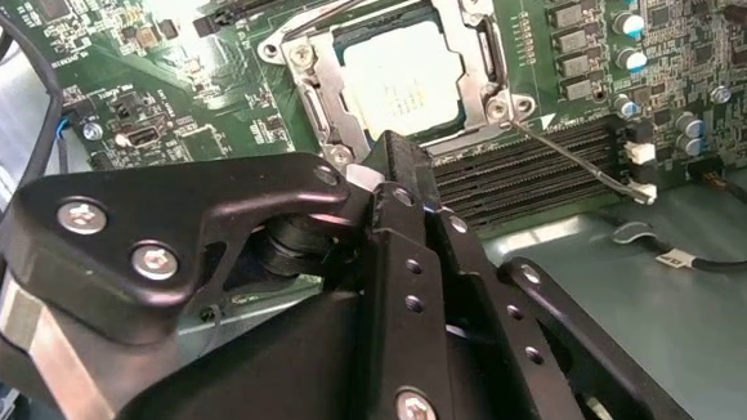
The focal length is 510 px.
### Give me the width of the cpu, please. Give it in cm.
4.9 centimetres

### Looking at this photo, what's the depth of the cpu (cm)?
20.8 centimetres

